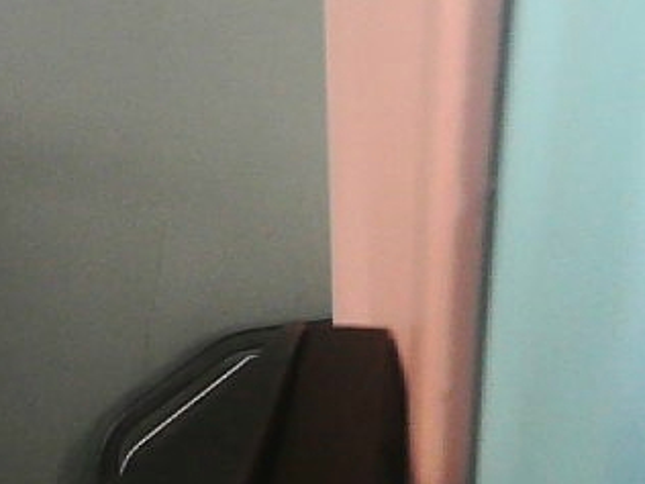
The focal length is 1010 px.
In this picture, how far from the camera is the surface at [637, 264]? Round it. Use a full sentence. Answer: The surface at [637, 264] is at a depth of 3 in.
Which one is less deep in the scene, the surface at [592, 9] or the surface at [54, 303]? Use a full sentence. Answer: Of the surface at [592, 9] and the surface at [54, 303], the one in front from the camera's view is the surface at [592, 9].
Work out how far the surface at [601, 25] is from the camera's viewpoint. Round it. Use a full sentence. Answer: The distance between the lens and the surface at [601, 25] is 3 in.
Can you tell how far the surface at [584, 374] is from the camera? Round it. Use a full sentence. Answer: Looking through the camera, the surface at [584, 374] is about 3 in away.
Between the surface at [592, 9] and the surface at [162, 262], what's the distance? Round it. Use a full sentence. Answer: The surface at [592, 9] and the surface at [162, 262] are 38 in apart.
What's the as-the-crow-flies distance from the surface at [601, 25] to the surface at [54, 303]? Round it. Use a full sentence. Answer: The distance from the surface at [601, 25] to the surface at [54, 303] is 39 in.
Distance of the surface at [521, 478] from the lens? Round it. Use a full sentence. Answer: By my estimate, the surface at [521, 478] is 4 in from the camera.
